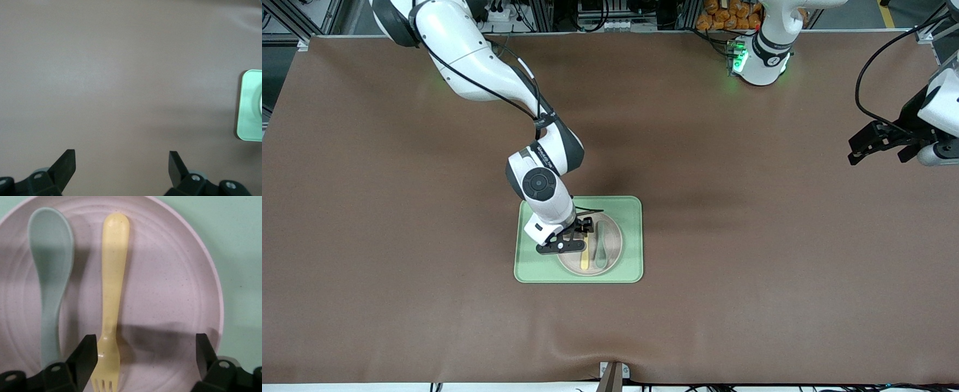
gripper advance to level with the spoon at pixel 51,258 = 0.4 in.
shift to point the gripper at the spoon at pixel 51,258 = Left by 2.9 in; up by 2.5 in.
